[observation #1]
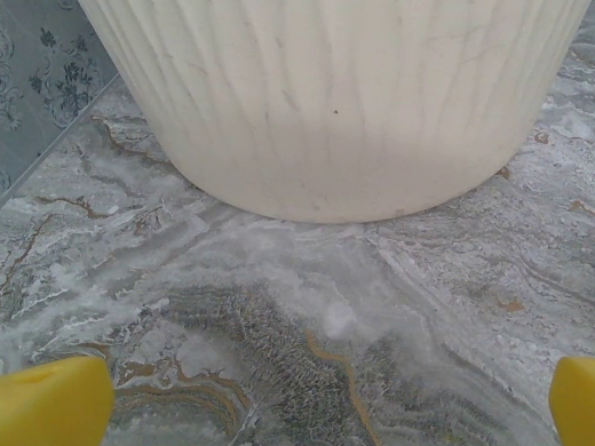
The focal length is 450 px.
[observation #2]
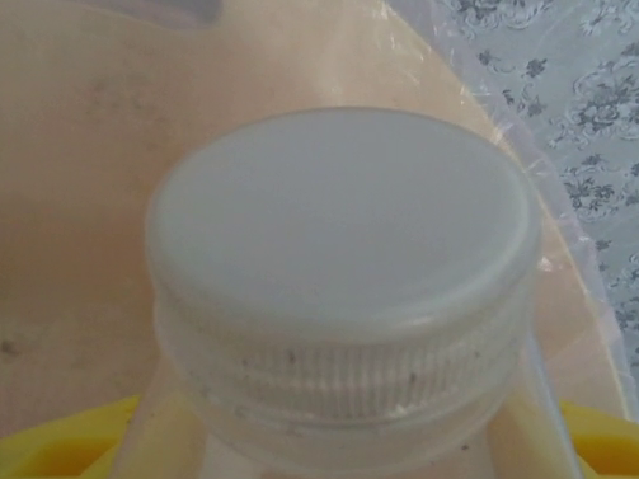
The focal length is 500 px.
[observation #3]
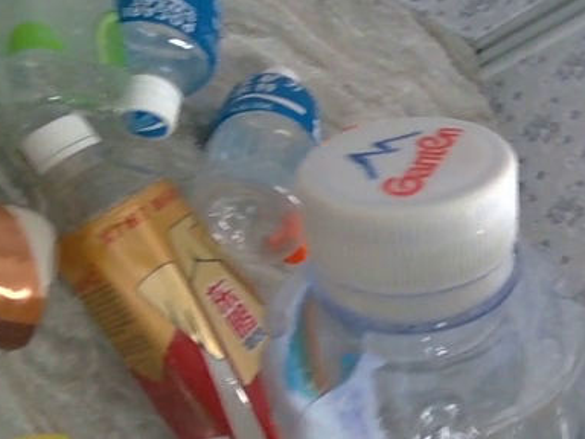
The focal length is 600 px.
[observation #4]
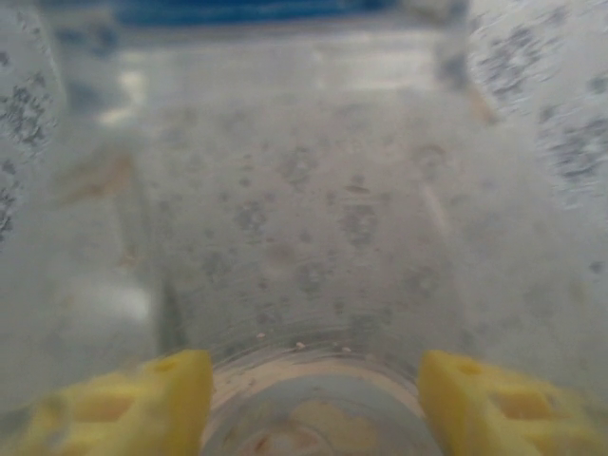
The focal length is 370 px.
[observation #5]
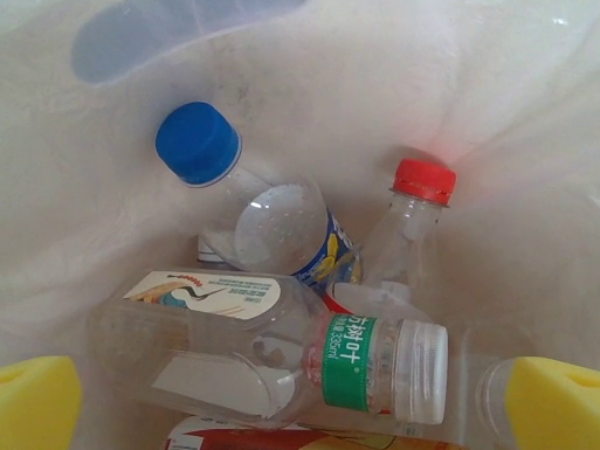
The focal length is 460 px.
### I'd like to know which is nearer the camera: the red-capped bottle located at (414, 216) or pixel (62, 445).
Pixel (62, 445)

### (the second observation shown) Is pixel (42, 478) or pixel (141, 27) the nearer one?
Pixel (42, 478)

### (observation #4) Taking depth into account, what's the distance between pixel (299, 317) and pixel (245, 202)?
15 centimeters

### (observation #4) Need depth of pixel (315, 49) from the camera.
31 centimeters

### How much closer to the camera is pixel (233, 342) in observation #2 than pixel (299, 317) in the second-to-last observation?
38 centimeters

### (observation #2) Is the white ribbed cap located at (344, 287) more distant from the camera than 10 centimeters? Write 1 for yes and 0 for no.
0

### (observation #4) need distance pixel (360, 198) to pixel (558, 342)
24 centimeters

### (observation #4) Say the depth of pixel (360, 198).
35 centimeters

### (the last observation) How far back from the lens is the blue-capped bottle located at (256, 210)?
27 centimeters

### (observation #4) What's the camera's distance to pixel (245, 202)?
39 centimeters

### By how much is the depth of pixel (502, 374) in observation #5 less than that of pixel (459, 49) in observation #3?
49 centimeters

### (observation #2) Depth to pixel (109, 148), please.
22 centimeters

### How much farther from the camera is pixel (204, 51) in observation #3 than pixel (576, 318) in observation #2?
16 centimeters

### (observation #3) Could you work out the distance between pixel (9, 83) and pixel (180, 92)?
10 centimeters

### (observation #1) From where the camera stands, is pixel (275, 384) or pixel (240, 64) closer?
Pixel (240, 64)

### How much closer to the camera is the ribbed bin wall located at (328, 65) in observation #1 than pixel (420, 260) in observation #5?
11 centimeters

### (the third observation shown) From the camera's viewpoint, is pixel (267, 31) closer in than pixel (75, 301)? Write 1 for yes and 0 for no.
0

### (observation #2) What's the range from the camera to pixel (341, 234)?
6 centimeters

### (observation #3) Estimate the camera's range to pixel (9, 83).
26 centimeters

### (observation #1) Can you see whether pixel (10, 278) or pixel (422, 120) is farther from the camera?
Pixel (10, 278)

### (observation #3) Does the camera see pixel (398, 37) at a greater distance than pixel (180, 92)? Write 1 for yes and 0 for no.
1

